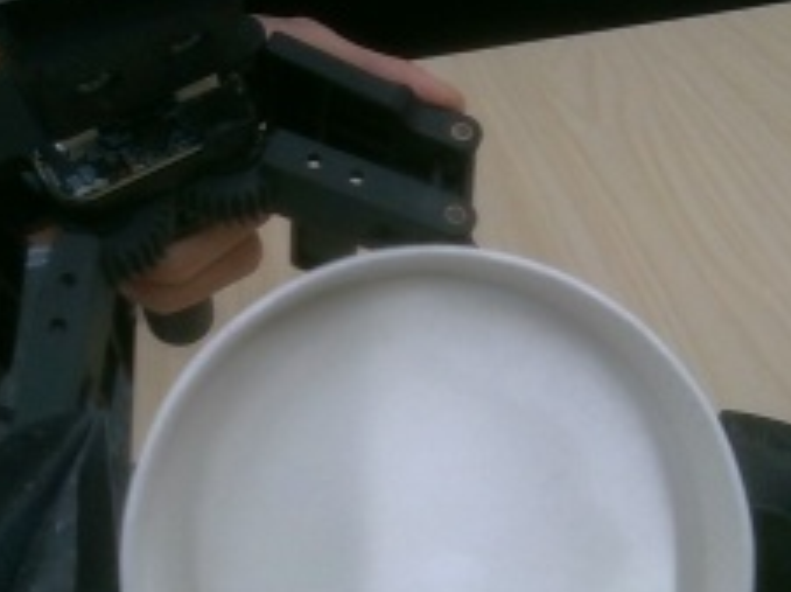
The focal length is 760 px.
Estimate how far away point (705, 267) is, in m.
0.328
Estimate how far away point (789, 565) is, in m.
0.077
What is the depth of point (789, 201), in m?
0.347
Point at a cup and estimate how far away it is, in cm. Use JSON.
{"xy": [435, 537], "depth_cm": 7.9}
